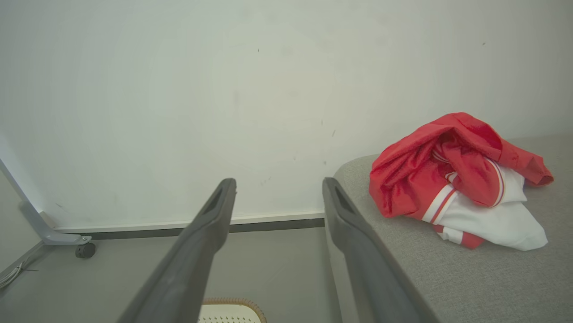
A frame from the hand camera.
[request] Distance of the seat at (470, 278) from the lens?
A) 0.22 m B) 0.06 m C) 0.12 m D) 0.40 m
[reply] A
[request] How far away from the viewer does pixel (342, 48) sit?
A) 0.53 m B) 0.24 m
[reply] A
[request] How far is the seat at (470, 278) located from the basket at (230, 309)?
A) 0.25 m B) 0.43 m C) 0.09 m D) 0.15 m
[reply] B
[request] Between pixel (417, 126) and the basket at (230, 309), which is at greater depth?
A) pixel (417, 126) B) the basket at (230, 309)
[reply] A
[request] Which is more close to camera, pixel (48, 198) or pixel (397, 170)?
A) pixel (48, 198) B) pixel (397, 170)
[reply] B
